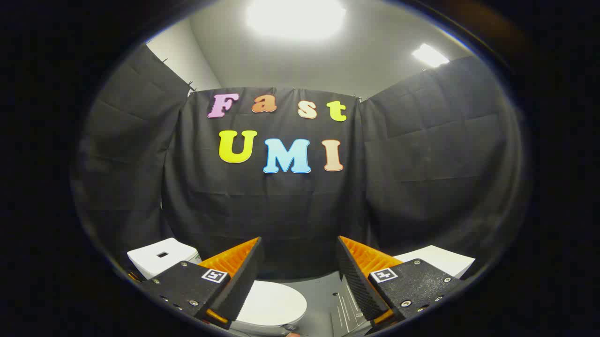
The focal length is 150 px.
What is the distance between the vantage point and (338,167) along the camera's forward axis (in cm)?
125.3

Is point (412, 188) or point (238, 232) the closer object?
point (412, 188)

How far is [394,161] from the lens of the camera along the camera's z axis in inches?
38.04

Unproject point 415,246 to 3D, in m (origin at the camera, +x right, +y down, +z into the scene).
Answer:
(0.708, 0.527, 0.679)

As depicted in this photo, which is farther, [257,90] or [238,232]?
[257,90]

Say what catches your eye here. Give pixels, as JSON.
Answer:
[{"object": "white box-like block", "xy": [438, 262]}]

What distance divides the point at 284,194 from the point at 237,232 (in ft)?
1.613

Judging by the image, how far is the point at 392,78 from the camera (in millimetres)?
2033

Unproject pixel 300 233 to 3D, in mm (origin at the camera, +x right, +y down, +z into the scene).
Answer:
(-31, 505, 1070)

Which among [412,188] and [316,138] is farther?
[316,138]

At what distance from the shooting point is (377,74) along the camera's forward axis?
2.038m

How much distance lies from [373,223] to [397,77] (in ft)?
9.943

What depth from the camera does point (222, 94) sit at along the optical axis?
1244 millimetres

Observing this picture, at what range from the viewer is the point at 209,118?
115.4 cm

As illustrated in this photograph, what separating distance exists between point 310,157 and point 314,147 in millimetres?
120

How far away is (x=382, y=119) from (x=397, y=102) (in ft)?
0.794

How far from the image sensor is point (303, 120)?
131.8cm

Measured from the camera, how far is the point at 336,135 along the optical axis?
133.1cm
